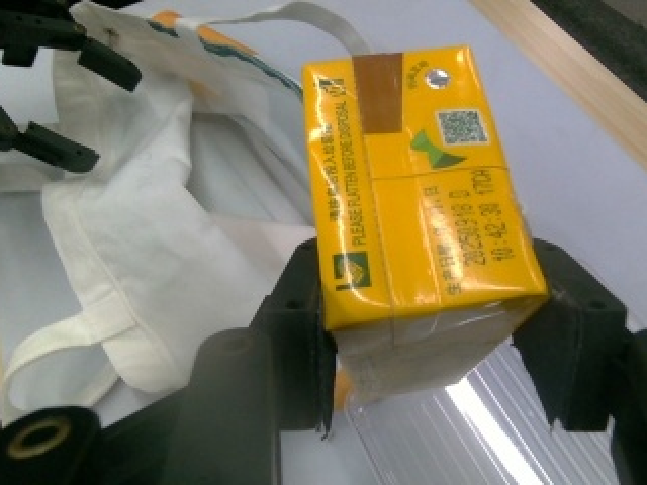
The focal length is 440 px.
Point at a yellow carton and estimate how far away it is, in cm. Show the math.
Location: (431, 277)
Edge pixels: (318, 233), (516, 203)
Span in the image = √((516 - 318)² + (233 - 203)²) = 200 px
True span ≈ 3.8 cm
Distance from the camera = focal length · true span / span in the image = 440 · 3.8 / 200 = 8.4 cm
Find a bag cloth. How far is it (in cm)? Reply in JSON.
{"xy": [144, 227], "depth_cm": 27.0}
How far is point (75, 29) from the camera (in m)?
0.325
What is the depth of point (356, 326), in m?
0.078
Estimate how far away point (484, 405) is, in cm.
29.0
